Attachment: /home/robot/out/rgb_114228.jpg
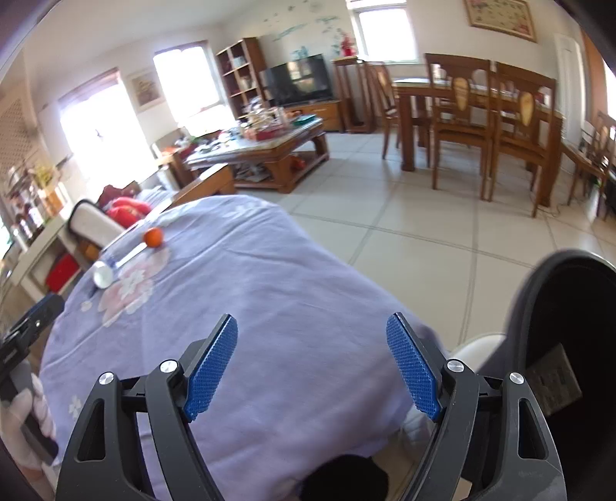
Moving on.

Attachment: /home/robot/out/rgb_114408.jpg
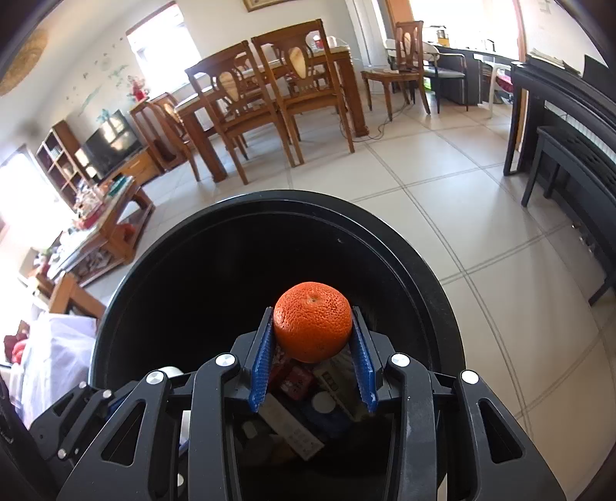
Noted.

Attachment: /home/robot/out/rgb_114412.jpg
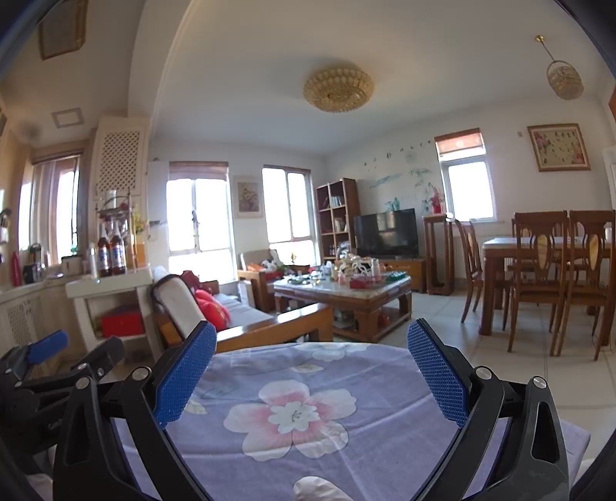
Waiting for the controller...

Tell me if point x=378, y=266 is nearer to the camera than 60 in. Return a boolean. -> false
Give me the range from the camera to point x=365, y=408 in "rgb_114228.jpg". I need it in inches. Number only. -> 5.5
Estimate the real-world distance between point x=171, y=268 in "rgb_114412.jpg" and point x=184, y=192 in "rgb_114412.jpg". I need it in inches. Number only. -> 45.2
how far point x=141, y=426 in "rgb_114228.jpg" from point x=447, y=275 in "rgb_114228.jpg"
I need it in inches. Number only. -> 48.0
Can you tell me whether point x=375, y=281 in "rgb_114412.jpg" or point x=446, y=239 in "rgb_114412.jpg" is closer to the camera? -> point x=375, y=281 in "rgb_114412.jpg"
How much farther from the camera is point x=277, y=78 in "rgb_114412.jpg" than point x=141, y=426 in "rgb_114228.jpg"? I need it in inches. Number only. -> 75.9
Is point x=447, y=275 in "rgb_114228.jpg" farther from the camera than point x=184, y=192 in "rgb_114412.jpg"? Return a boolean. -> false
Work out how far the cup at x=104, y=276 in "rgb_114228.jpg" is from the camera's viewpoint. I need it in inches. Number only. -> 12.0
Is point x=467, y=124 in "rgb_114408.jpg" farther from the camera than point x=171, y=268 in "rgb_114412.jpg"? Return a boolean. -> false
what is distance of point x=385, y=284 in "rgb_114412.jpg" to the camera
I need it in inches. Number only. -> 84.3
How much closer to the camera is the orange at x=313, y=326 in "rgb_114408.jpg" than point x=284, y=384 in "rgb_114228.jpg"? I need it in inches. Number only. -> 2.1
